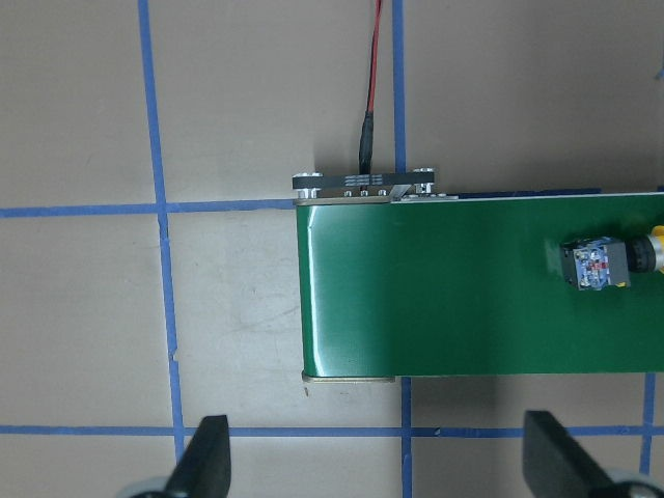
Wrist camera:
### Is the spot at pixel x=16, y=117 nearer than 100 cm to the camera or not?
Yes

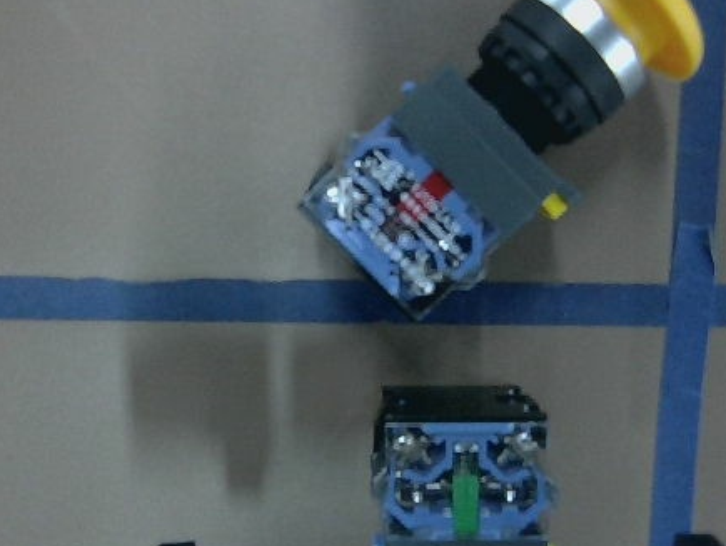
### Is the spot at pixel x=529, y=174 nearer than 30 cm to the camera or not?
Yes

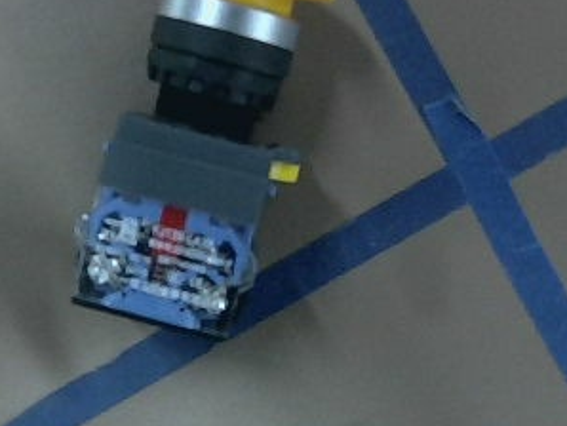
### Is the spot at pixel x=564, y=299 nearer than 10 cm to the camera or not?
No

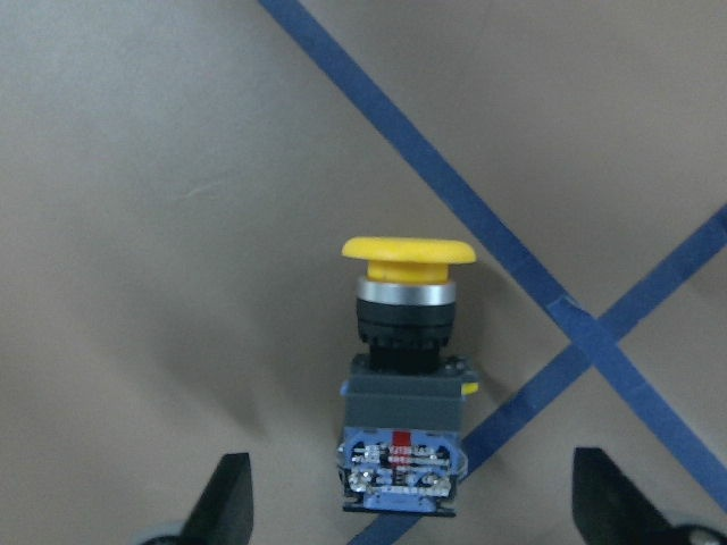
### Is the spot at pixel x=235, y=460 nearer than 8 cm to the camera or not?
No

